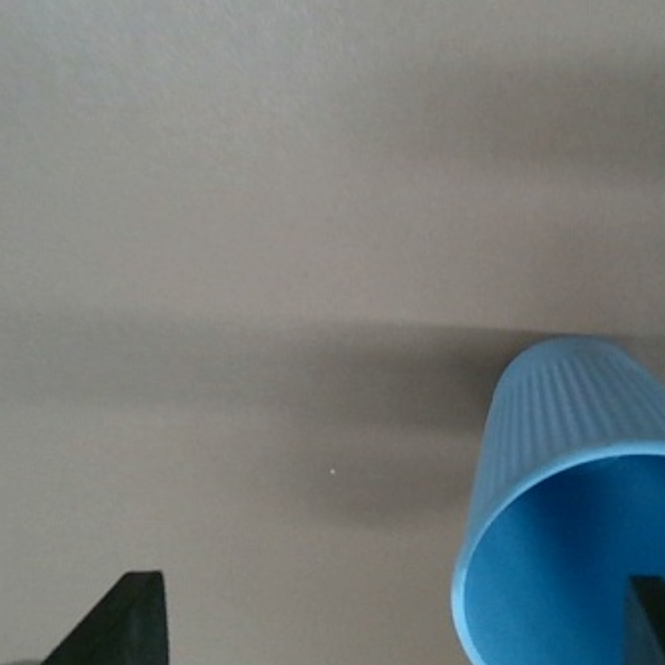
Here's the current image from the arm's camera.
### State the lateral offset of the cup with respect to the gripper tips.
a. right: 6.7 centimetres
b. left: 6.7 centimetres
a. right: 6.7 centimetres

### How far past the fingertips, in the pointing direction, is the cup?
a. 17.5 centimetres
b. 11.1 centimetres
b. 11.1 centimetres

